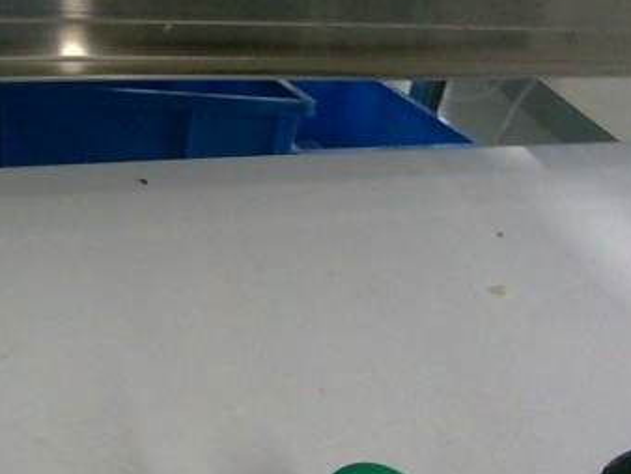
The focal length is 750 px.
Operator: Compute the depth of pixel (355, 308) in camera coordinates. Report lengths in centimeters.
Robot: It's 42 centimeters away.
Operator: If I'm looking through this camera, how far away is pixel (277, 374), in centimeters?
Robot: 37 centimeters from the camera.
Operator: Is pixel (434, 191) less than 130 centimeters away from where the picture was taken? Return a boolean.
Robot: true
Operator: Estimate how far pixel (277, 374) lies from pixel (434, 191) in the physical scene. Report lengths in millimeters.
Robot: Around 225 millimeters.
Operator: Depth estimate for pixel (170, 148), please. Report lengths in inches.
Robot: It's 30 inches away.
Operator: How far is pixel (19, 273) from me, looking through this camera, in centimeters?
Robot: Depth: 38 centimeters.
